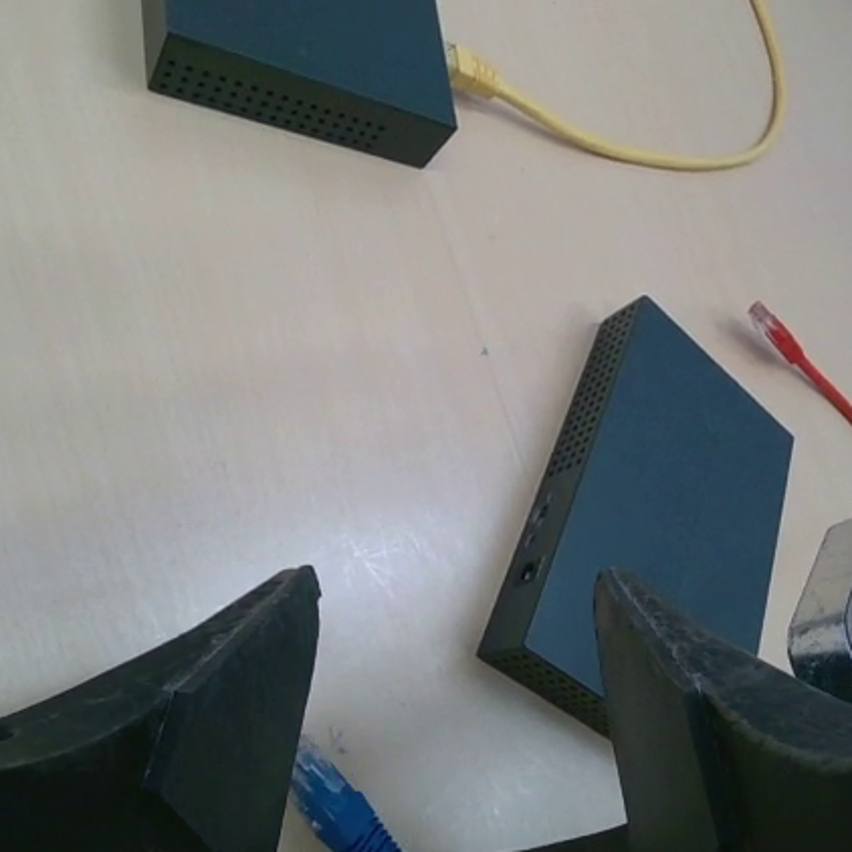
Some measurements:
**After img = np.fliplr(img), which side of the plug is the switch on, right or left? Format: JSON**
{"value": "left"}

**Which side of the gripper, from the camera's view, would a correct description put the switch on, left or right? Format: JSON**
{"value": "right"}

